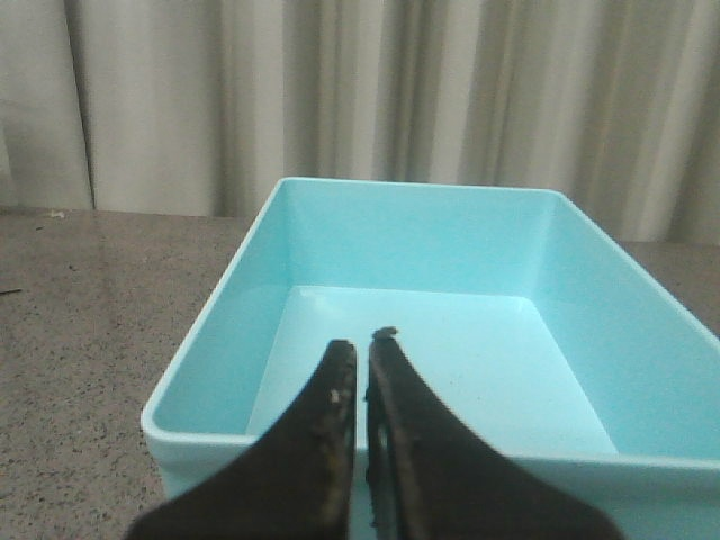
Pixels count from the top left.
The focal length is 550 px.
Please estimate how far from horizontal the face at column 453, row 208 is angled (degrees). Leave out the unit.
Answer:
88
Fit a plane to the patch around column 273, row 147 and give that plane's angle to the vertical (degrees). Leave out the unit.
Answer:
1
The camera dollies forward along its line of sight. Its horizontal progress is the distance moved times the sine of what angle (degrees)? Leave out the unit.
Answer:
65
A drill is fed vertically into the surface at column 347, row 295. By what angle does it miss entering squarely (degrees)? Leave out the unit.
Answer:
2
